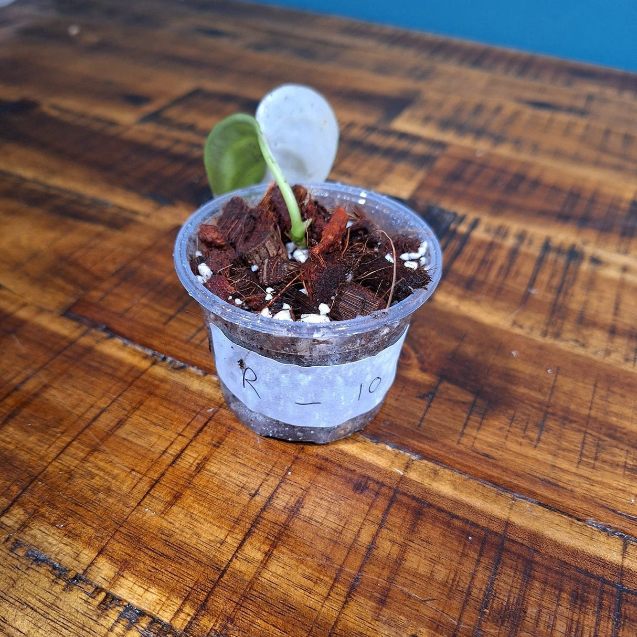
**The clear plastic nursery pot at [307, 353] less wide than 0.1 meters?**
yes

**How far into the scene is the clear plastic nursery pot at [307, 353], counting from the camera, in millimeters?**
253 millimeters

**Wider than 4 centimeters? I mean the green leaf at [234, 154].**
no

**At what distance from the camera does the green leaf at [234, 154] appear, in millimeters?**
303 millimeters

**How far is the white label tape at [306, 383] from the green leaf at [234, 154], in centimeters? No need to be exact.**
8 centimeters

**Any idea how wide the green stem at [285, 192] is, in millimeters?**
3 millimeters

